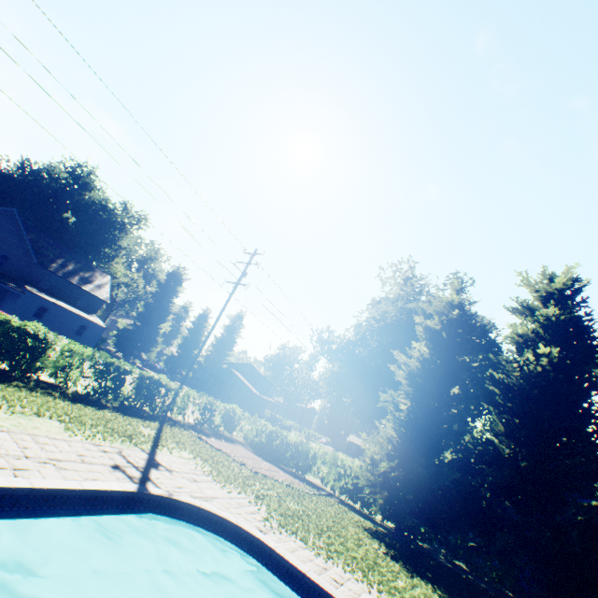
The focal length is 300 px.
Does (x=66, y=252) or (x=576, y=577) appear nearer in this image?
(x=576, y=577)

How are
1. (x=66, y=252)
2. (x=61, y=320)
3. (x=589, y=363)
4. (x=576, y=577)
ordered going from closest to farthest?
(x=576, y=577)
(x=589, y=363)
(x=61, y=320)
(x=66, y=252)

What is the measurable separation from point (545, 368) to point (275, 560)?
11.1m

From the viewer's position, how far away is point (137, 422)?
12016mm

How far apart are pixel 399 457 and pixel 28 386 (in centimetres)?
1524

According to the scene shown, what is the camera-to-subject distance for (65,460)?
6195 mm

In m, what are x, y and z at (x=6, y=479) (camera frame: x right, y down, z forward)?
(-4.50, 2.78, 4.59)

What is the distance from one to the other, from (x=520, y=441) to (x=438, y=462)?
10.8 feet

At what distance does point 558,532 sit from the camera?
10.8m

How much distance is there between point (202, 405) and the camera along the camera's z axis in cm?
1734

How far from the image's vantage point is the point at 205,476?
9.32 m

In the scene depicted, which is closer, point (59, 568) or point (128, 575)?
point (59, 568)

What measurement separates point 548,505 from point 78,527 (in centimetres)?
1439

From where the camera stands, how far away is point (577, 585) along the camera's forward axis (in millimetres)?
10172

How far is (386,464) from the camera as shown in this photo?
12.1 metres

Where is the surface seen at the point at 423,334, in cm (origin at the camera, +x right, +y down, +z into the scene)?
(669, 188, 1603)

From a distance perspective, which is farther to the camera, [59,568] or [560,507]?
[560,507]

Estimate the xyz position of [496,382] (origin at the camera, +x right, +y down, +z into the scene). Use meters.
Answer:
(8.64, 3.66, 13.08)

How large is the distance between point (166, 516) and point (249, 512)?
2302 mm

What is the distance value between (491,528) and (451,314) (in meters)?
9.36

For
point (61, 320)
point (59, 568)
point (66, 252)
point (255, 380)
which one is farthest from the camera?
point (255, 380)

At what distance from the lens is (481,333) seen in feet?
106

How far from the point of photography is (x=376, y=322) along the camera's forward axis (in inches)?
1147
